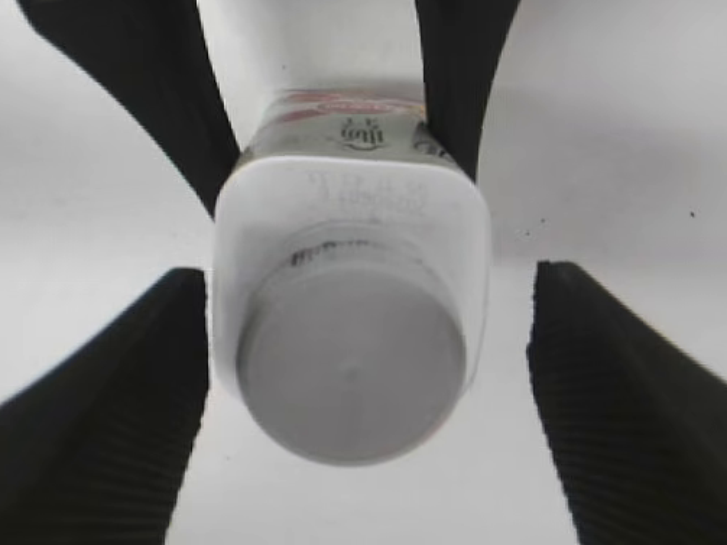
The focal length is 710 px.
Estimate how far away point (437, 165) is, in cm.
13.8
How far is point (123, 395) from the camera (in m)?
0.08
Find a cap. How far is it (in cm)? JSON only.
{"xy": [349, 372], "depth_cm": 11.4}
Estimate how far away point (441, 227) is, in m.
0.14
